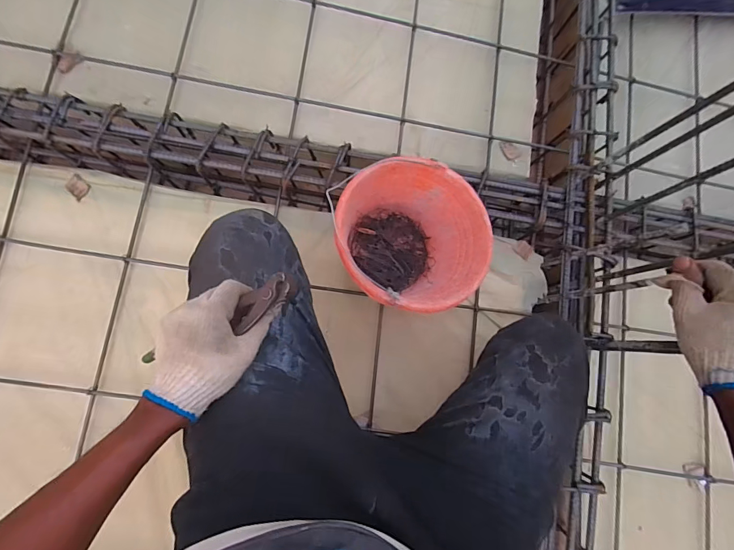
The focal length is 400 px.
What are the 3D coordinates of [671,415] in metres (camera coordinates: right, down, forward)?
(0.586, 0.270, 0.764)

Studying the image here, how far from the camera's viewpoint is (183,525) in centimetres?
41.3

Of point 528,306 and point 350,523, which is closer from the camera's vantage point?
point 350,523

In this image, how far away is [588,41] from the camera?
0.750m

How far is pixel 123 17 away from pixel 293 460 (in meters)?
0.858

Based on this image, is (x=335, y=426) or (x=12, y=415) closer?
(x=335, y=426)

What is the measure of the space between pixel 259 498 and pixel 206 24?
0.826 metres

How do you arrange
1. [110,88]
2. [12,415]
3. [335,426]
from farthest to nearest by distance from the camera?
[110,88]
[12,415]
[335,426]

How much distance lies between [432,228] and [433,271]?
78mm

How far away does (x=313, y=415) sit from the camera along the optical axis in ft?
1.491

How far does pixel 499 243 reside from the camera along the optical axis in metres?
0.772

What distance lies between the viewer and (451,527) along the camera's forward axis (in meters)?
0.450

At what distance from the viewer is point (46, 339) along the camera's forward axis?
0.677 m

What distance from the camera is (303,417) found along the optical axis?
45.1 centimetres

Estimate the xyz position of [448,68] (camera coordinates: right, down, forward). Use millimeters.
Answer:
(165, -422, 808)

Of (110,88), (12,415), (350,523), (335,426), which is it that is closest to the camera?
(350,523)

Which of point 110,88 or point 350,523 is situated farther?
point 110,88

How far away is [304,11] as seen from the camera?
0.783 metres

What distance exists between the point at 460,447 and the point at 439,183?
387mm

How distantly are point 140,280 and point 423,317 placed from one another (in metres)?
0.516

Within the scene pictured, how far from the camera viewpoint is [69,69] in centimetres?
74.1

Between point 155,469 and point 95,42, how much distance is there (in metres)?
0.794

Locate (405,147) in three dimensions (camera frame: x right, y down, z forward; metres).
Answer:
(0.075, -0.251, 0.781)
